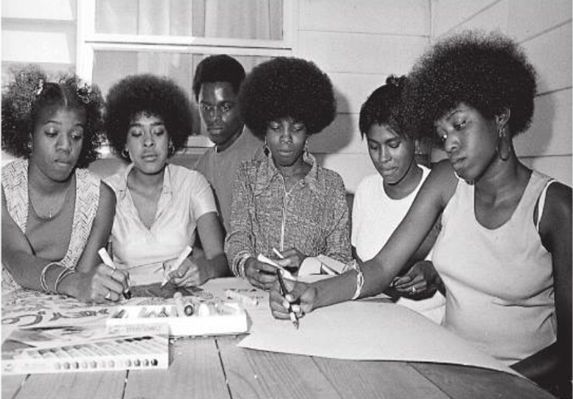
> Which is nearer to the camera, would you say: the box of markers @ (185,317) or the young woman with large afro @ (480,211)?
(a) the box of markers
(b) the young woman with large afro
(a) the box of markers
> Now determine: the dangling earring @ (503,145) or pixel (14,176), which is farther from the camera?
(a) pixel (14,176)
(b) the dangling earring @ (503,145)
(a) pixel (14,176)
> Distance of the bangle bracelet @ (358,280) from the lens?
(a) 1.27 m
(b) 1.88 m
(b) 1.88 m
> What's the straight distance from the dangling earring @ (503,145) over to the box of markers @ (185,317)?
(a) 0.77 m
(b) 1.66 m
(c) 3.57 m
(a) 0.77 m
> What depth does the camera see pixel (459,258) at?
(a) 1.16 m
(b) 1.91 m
(b) 1.91 m
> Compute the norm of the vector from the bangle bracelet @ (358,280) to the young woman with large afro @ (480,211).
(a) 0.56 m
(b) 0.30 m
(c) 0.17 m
(b) 0.30 m
